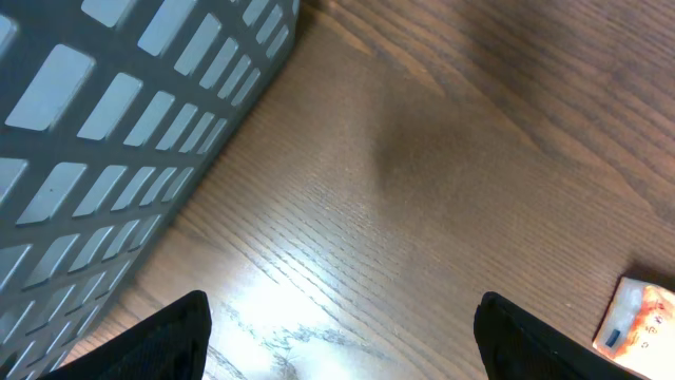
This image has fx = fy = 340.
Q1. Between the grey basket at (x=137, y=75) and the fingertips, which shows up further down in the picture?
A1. The fingertips are further down in the picture.

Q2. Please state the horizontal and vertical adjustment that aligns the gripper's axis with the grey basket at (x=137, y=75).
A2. Shift 7.0 cm left and 5.6 cm up.

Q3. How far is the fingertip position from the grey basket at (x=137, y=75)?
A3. Close to 10.5 cm.

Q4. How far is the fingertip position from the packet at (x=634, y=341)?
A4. Close to 23.4 cm.

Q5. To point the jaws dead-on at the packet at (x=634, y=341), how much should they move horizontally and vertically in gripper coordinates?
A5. It's 19.0 cm right and 11.0 cm down.

